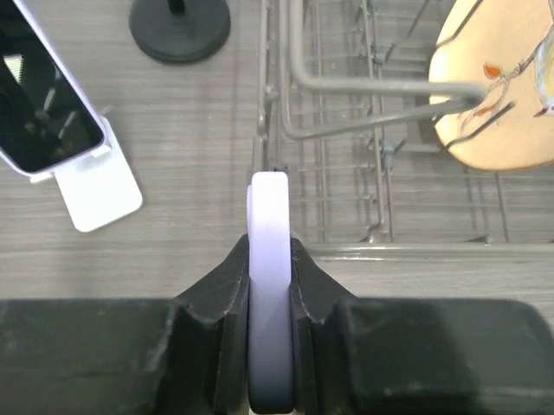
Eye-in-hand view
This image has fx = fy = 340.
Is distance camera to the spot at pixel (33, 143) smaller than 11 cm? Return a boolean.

False

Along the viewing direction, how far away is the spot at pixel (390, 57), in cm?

38.2 cm.

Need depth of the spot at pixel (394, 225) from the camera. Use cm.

33.2 cm.

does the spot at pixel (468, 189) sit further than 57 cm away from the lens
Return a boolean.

False

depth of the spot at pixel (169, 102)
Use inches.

14.2 in.

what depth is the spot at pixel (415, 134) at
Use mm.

361 mm.

